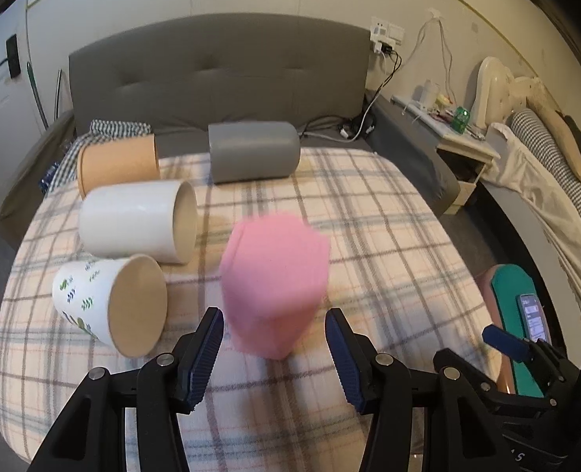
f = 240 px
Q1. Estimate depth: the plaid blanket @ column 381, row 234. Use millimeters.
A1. 260 millimeters.

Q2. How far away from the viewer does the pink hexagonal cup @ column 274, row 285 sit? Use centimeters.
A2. 9.1 centimeters.

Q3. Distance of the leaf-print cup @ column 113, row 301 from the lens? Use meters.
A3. 0.110 meters.

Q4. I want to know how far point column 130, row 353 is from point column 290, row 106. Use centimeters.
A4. 88.5 centimeters.

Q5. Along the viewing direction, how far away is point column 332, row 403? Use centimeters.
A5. 14.3 centimeters.

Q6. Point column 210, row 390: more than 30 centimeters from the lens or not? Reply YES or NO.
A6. NO.

